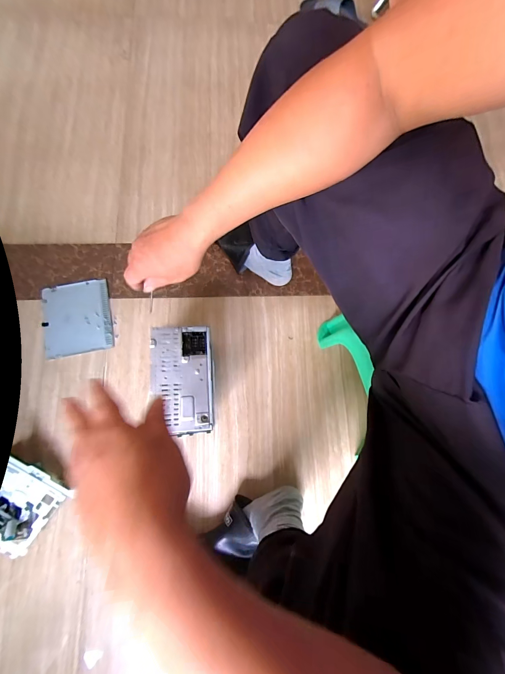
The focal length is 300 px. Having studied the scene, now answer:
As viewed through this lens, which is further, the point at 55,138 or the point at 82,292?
the point at 55,138

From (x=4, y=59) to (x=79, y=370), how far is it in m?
0.940

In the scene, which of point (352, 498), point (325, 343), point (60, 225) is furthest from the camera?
point (60, 225)

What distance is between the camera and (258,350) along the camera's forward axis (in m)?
0.727

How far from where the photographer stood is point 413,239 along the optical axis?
1.175ft

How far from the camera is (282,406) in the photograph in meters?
0.706

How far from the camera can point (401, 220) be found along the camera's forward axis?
35.3cm

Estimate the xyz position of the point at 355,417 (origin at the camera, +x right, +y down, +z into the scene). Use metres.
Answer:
(0.244, 0.192, 0.715)

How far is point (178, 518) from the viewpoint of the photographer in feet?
0.621

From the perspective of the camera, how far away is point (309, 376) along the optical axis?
723 millimetres

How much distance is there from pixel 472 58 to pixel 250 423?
2.128 ft

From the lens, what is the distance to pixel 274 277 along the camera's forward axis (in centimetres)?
72.2

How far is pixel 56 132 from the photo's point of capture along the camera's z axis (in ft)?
2.981

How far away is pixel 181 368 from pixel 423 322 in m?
0.370

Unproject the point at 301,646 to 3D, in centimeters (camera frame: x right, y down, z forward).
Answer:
(2.9, 18.5, 18.0)

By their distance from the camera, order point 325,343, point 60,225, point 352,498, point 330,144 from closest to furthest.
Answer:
point 330,144 < point 352,498 < point 325,343 < point 60,225

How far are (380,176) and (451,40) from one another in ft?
0.457

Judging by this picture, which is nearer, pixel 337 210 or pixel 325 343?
pixel 337 210

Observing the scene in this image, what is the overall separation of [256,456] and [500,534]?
466 millimetres

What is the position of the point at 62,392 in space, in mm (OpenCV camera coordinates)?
(-441, 128, 699)

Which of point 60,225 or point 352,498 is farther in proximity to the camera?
point 60,225

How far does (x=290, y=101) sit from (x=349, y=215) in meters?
0.143

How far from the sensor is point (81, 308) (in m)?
0.736
